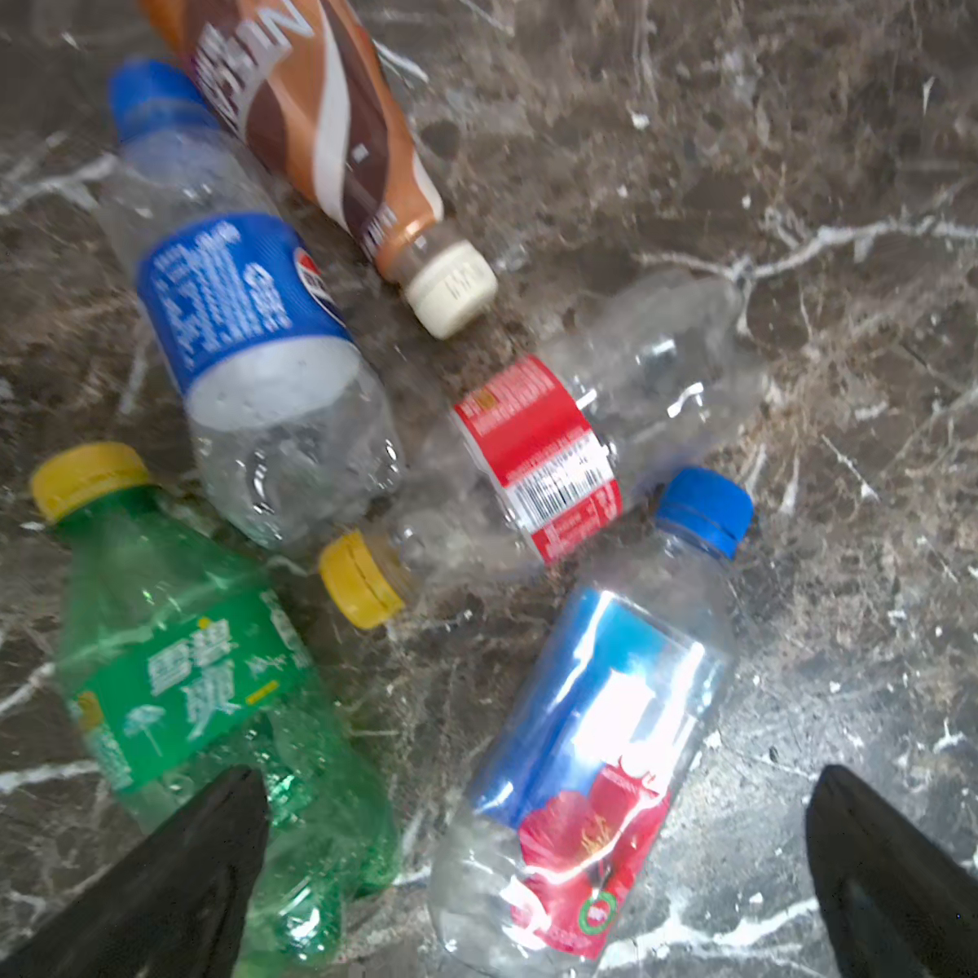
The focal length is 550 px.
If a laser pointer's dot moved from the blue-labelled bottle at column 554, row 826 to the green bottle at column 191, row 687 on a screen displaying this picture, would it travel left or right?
left

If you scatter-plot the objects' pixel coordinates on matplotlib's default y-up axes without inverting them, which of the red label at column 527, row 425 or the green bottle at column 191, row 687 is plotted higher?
the green bottle

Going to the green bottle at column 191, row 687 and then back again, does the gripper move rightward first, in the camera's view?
no

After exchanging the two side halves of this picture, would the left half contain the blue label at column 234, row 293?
no

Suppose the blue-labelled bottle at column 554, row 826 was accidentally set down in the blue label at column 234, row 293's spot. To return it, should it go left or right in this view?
right

